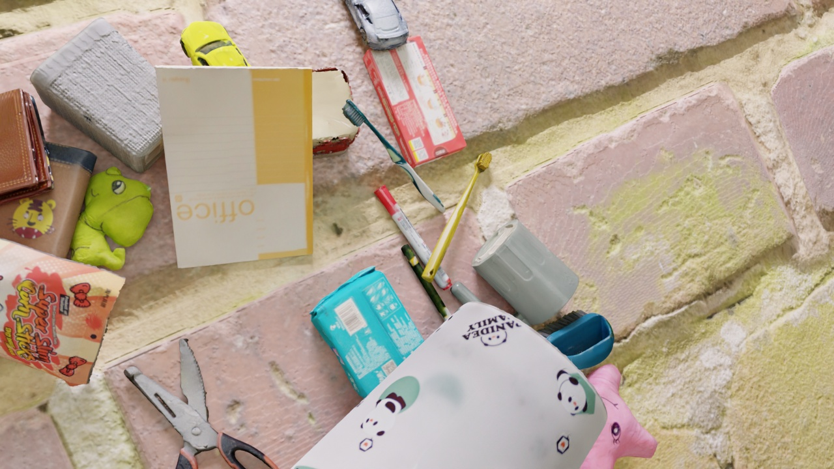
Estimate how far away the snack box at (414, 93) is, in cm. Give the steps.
Opposite edges: (393, 49), (438, 158)
Real size ≈ 14.6 cm
Apparent size = √((438 − 393)² + (158 − 49)²) = 118 px
Focal length ≈ 600 px
Depth = focal length × real size ÷ apparent size = 600 × 14.6 ÷ 118 = 74.2 cm
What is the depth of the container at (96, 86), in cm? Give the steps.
Opposite edges: (59, 48), (162, 151)
Real size ≈ 14.4 cm
Apparent size = √((162 − 59)² + (151 − 48)²) = 146 px
Depth = focal length × real size ÷ apparent size = 600 × 14.4 ÷ 146 = 59.2 cm
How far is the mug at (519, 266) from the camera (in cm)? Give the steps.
Opposite edges: (489, 238), (561, 310)
Real size ≈ 12.3 cm
Apparent size = √((561 − 489)² + (310 − 238)²) = 102 px
Depth = focal length × real size ÷ apparent size = 600 × 12.3 ÷ 102 = 72.4 cm
